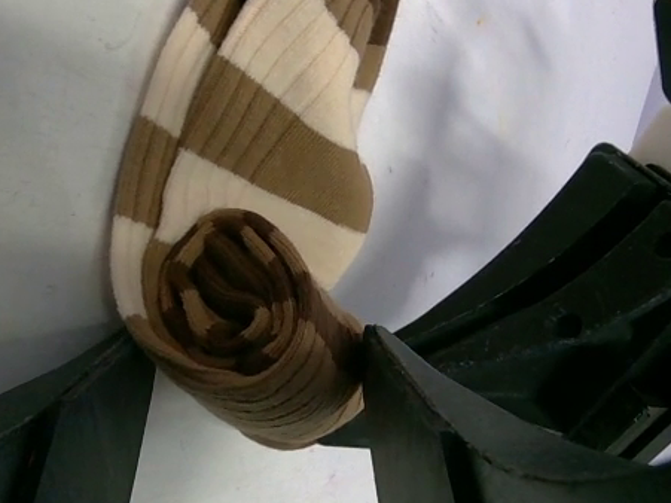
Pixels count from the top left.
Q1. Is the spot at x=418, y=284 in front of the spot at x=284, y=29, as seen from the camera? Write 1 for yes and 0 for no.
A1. 0

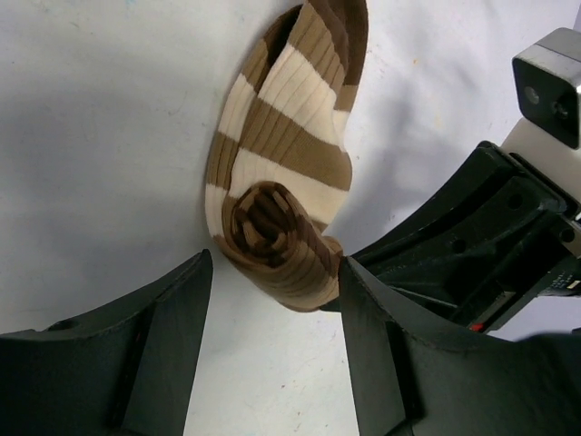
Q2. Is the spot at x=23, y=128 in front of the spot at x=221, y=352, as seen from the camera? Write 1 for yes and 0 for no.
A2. 1

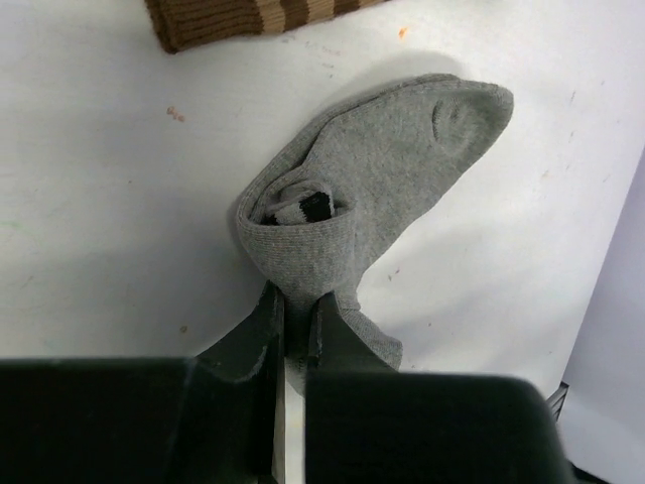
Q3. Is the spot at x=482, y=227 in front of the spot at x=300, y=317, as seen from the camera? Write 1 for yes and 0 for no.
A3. 0

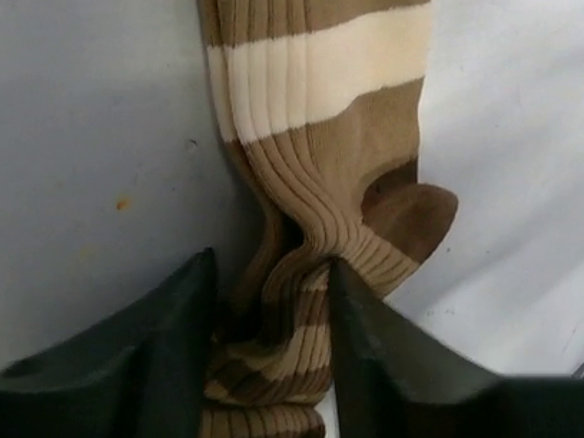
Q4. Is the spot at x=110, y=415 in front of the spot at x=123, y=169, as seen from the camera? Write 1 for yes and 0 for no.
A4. 1

